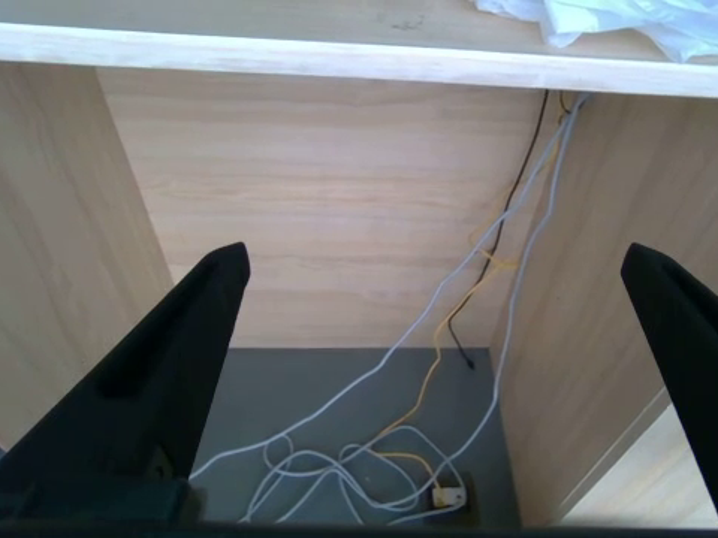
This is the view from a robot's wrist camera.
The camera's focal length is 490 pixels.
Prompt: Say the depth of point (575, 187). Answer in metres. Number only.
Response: 0.777

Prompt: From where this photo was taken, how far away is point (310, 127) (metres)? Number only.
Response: 0.843

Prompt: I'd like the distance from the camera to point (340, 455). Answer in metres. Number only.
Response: 1.089

